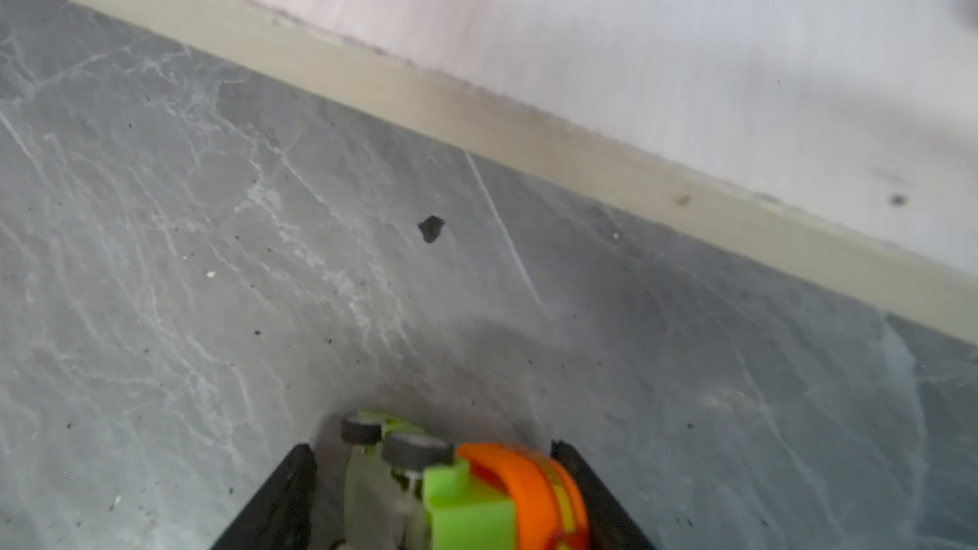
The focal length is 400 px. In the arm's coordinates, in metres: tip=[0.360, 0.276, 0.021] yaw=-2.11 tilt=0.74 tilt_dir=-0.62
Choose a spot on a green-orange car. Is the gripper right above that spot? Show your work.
Green-orange car: at (468, 523)
Going straight down, the gripper lands at: (428, 465)
Gap right in the picture ≈ 0.004 m
Gap up in the picture ≈ 0.000 m
Picture right, in the arm's axes = (cos(yaw), sin(yaw)) = (cos(-2.11), sin(-2.11)) = (-0.513, -0.858)
Picture up, in the arm's axes = (-sin(yaw), cos(yaw)) = (0.858, -0.513)
Move = gap right · picture right + gap up · picture up = 0.004 · (-0.513, -0.858) + 0.000 · (0.858, -0.513) = (-0.002, -0.003) m
New position = tip + move = (0.360, 0.276) + (-0.002, -0.003) = (0.358, 0.273) m
Distance to move = √((-0.002)² + (-0.003)²) = 0.004 m
Lined up (within 0.02 m)? 0.004 < 0.02, so yes
